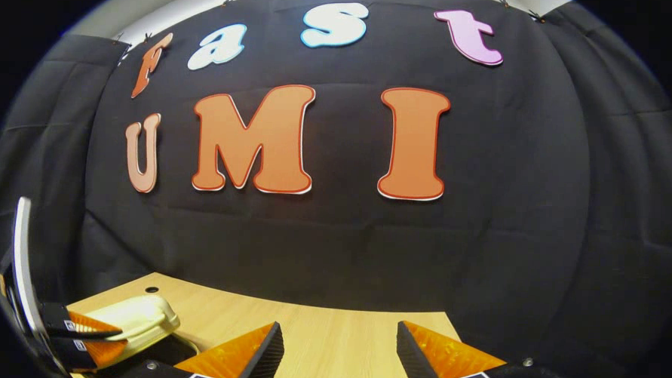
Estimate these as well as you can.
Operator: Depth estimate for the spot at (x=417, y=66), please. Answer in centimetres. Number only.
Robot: 52.3
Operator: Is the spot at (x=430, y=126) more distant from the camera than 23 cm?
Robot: yes
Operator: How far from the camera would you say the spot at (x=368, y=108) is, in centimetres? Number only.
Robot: 54.1
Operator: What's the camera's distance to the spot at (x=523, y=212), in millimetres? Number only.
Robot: 502
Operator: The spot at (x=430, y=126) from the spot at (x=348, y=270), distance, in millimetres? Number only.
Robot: 448
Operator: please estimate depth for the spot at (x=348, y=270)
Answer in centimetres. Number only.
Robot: 57.9
